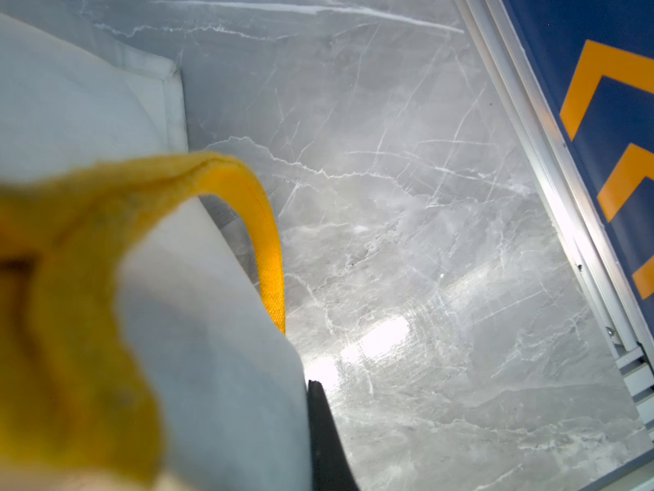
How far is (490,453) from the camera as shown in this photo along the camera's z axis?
0.843ft

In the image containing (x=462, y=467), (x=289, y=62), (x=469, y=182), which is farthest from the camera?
(x=462, y=467)

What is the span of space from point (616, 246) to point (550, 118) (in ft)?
0.42

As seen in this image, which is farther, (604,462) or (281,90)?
(604,462)

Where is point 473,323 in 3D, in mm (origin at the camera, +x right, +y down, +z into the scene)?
(121, 60, 241)

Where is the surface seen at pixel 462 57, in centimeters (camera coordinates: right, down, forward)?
(10.1, -13.3, 21.5)

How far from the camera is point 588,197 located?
28.4cm

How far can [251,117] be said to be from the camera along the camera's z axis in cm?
20.5

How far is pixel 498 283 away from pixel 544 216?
0.200 feet

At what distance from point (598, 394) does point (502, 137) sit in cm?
22.3

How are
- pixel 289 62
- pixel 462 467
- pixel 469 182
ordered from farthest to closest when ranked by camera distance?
1. pixel 462 467
2. pixel 469 182
3. pixel 289 62

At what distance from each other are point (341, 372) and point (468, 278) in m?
0.13

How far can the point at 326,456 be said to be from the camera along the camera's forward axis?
0.07 meters

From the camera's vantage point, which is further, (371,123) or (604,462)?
(604,462)

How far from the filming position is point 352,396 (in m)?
0.24

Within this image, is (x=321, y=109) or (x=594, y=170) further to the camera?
(x=594, y=170)

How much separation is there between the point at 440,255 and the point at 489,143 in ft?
0.29

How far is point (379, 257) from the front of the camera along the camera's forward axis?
227 millimetres

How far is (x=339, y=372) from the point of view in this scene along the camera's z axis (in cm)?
23.6

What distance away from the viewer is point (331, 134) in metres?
0.21

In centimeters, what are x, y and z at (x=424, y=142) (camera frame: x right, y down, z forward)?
(7.5, -7.5, 21.9)

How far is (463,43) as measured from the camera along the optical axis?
0.21 metres

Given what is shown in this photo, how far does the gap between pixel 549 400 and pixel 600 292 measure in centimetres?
10.3
